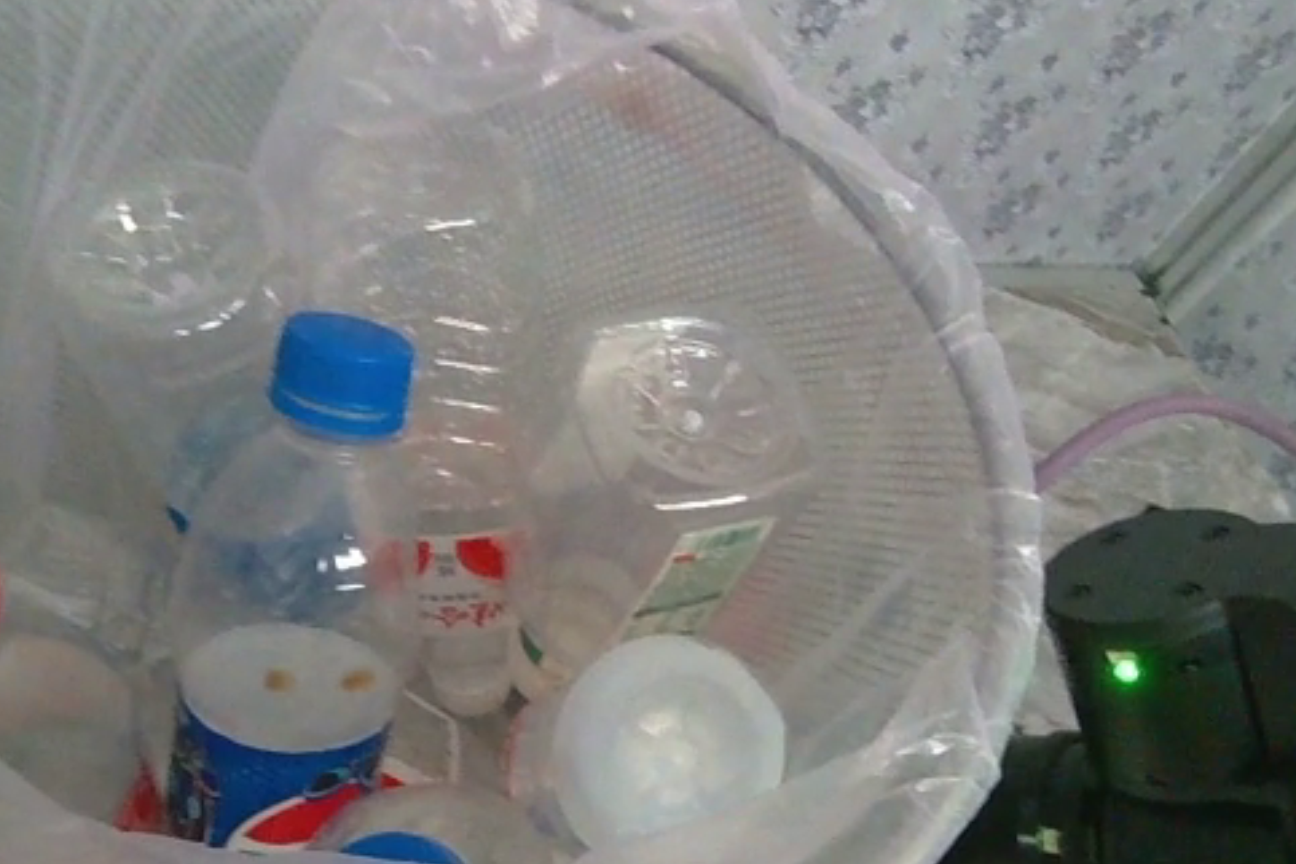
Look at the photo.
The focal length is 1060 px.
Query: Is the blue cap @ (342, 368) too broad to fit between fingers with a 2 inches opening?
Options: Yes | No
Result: No
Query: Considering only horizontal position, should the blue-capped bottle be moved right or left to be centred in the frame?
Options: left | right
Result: right
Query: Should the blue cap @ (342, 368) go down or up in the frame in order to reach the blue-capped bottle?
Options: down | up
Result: down
